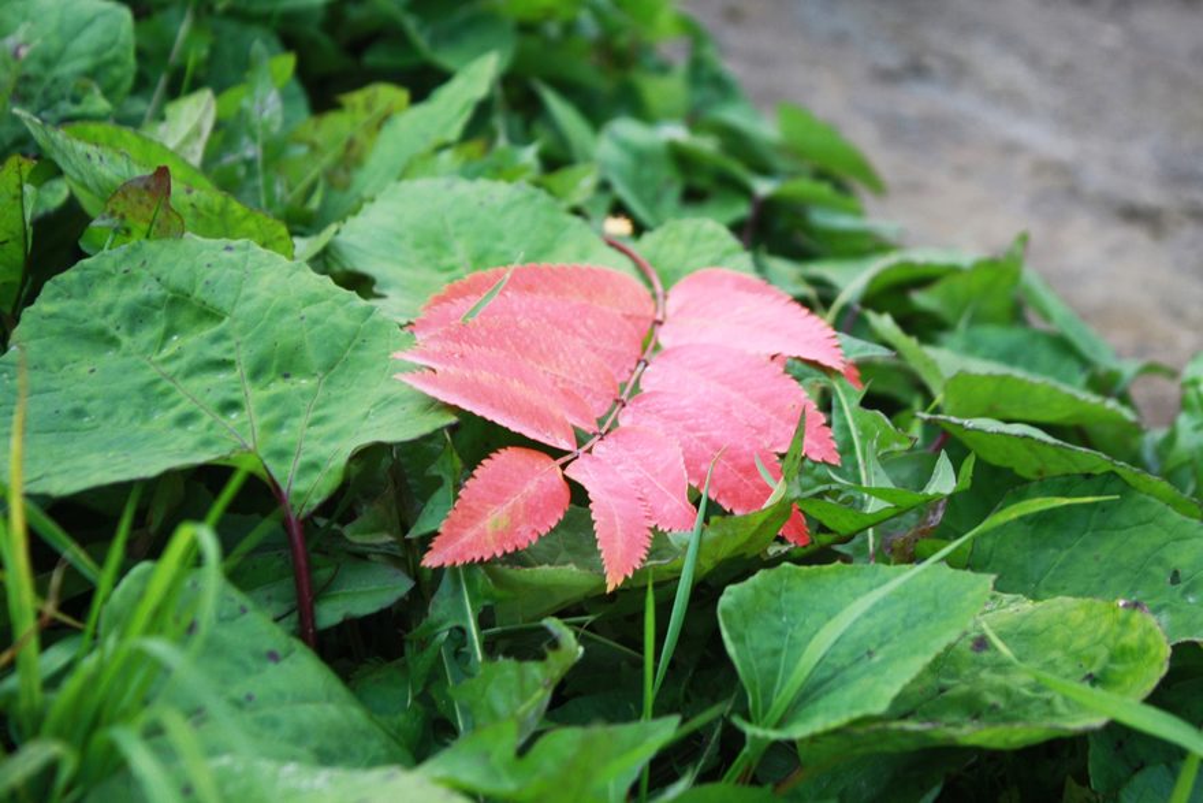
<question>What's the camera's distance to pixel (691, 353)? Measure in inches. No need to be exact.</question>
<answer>18</answer>
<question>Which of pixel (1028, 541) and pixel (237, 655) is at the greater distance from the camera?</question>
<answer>pixel (1028, 541)</answer>
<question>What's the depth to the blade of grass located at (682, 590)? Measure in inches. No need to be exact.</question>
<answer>16</answer>
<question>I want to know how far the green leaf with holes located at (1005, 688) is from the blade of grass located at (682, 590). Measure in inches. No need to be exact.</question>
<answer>3</answer>
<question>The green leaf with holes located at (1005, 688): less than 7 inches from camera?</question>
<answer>Nope</answer>
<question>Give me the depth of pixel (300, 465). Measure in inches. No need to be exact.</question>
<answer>16</answer>
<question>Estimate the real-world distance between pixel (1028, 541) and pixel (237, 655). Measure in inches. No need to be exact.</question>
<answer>8</answer>
